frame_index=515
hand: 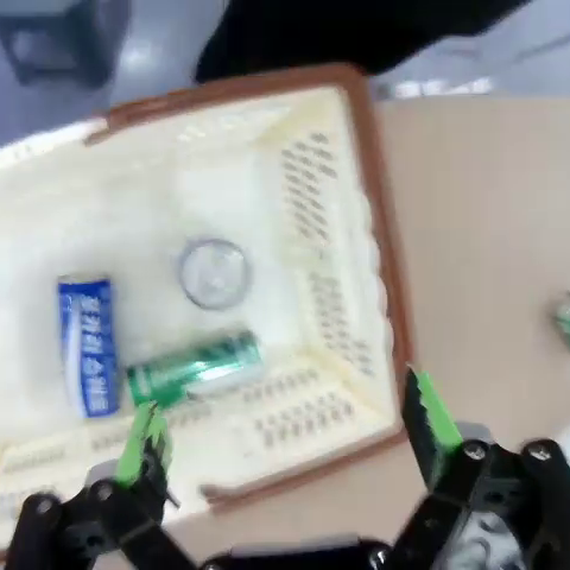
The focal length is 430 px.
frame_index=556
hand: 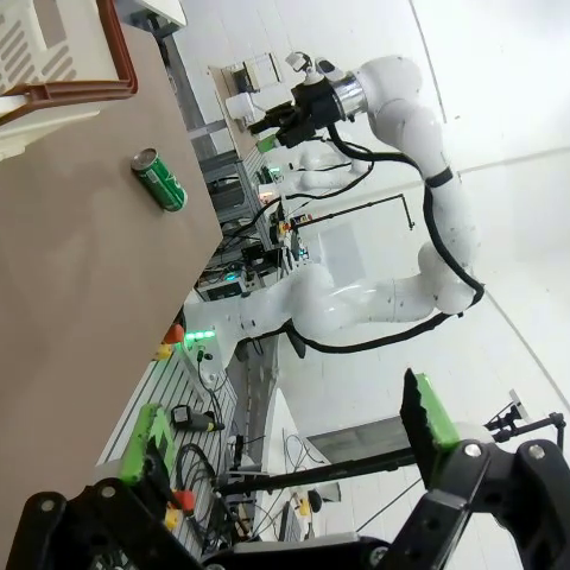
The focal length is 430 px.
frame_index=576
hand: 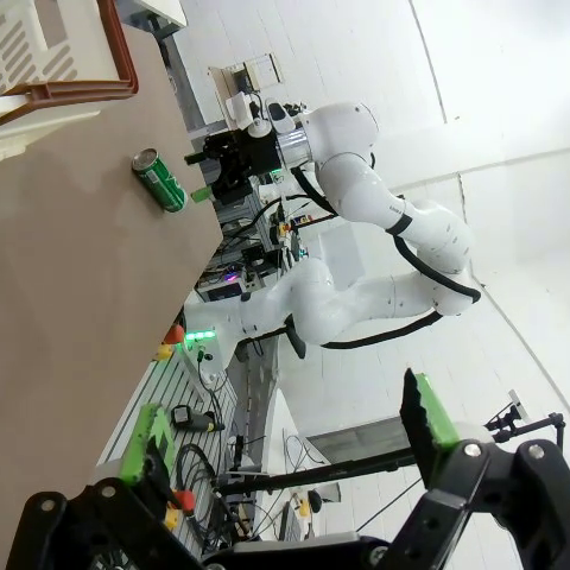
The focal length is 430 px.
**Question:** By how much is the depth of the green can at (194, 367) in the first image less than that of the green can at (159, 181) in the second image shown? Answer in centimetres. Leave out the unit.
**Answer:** 34.5

